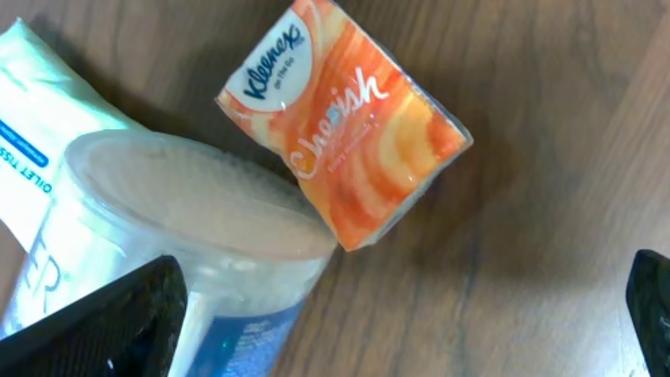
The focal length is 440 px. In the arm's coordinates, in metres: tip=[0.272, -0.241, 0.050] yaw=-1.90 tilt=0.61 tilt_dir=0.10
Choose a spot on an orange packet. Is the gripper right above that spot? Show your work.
Orange packet: pixel (322, 98)
Where the gripper would land: (447, 255)
Offset right in the image ≈ -0.033 m
Offset up in the image ≈ 0.051 m
Image right, in the arm's axes = (cos(yaw), sin(yaw)) = (cos(-1.90), sin(-1.90)) = (-0.323, -0.946)
Image up, in the arm's axes = (-sin(yaw), cos(yaw)) = (0.946, -0.323)
Move = offset right × image right + offset up × image up = -0.033 × (-0.323, -0.946) + 0.051 × (0.946, -0.323) = (0.059, 0.015) m
New position = tip + move = (0.272, -0.241) + (0.059, 0.015) = (0.331, -0.226) m
Length of the move = √(0.059² + 0.015²) = 0.061 m
Lined up (within 0.02 m)? 0.061 ≥ 0.02, so no
